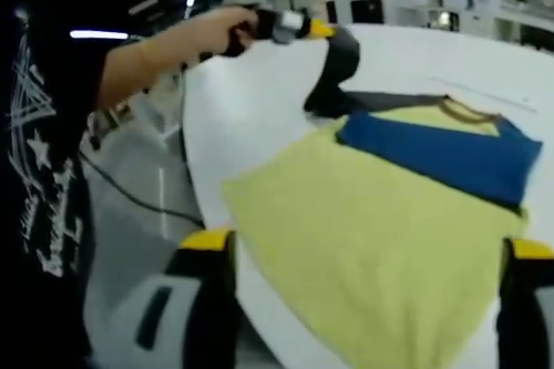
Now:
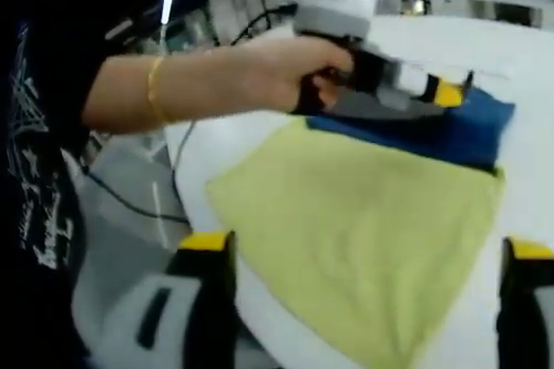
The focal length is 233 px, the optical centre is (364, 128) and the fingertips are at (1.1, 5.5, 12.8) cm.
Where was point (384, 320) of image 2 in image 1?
[403, 344]
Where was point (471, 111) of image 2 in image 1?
[499, 144]
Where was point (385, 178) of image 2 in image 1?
[411, 205]
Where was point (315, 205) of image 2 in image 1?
[338, 224]
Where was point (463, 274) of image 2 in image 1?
[482, 308]
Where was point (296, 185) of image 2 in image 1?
[319, 201]
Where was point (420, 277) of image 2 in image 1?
[441, 309]
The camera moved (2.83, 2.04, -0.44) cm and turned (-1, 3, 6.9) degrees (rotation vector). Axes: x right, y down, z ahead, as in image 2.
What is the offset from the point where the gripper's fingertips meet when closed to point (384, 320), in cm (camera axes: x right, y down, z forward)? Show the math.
Match in image 1: (403, 344)
Lens distortion: too large to triangulate
Depth by eye ~ 13.7 cm
Right of the camera ~ 1.6 cm
Down from the camera ~ 15.2 cm
Offset = (right, down, depth) - fingertips = (1.6, 15.2, 13.7) - (1.1, 5.5, 12.8) = (0.5, 9.7, 0.9) cm
Between the fingers? no
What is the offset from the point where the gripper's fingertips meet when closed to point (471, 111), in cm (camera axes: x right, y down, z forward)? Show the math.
Match in image 1: (499, 144)
Lens distortion: too large to triangulate
Depth by eye ~ 33.2 cm
Right of the camera ~ 16.5 cm
Down from the camera ~ -2.6 cm
Offset = (right, down, depth) - fingertips = (16.5, -2.6, 33.2) - (1.1, 5.5, 12.8) = (15.4, -8.1, 20.4) cm
Between the fingers? no
